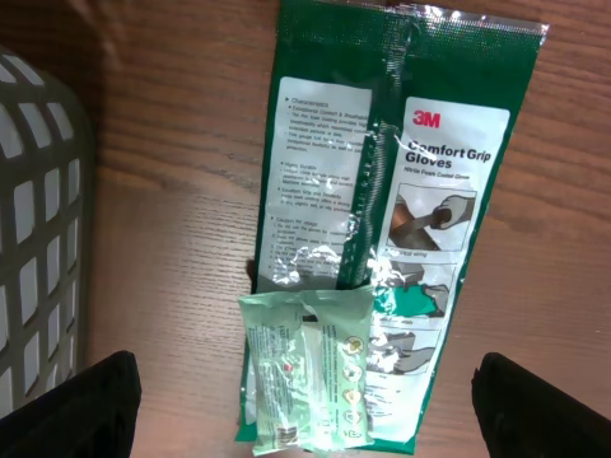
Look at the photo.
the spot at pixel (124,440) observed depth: 93 mm
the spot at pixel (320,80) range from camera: 225 mm
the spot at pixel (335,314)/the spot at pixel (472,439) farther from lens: The spot at pixel (472,439)
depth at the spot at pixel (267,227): 253 mm
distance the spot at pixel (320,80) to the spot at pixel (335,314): 136 mm
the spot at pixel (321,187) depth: 243 mm
